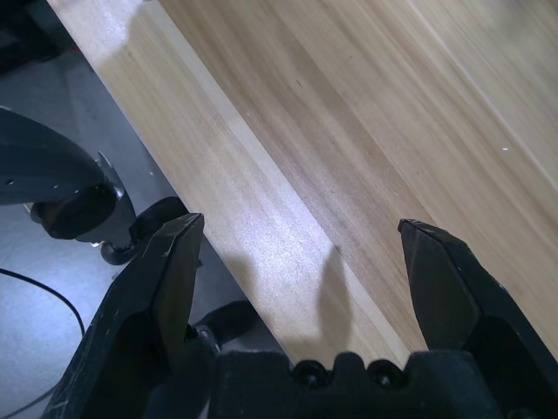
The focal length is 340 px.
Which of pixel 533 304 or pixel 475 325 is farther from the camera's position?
pixel 533 304

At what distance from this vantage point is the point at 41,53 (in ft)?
2.518

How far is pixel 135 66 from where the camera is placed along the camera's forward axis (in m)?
0.197

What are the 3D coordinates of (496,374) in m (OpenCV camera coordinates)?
(0.049, 0.038, 0.077)

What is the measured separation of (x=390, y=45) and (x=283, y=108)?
0.082 meters

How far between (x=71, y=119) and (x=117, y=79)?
69.2 centimetres

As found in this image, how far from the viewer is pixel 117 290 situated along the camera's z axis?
0.084 meters

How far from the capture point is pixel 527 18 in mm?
232

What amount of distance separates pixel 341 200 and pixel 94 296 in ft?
2.260

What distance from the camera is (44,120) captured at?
30.11 inches

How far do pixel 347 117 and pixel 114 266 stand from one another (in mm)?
673

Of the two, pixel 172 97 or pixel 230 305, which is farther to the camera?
pixel 230 305

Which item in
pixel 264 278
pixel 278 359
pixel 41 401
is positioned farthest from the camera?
pixel 41 401

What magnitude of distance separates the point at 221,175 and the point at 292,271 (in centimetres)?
6.4

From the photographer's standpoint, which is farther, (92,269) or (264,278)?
(92,269)

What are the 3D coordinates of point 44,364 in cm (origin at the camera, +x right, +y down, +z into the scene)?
(-46.1, 31.4, 68.6)

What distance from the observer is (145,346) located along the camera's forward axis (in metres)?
0.083

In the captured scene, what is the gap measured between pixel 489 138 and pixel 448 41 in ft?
0.224

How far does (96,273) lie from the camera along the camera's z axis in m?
0.725

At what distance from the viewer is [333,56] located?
0.211 meters

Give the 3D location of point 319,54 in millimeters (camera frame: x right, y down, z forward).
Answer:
(27, -92, 211)

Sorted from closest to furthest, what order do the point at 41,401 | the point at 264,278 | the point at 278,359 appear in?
the point at 278,359 → the point at 264,278 → the point at 41,401

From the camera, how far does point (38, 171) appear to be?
0.319m
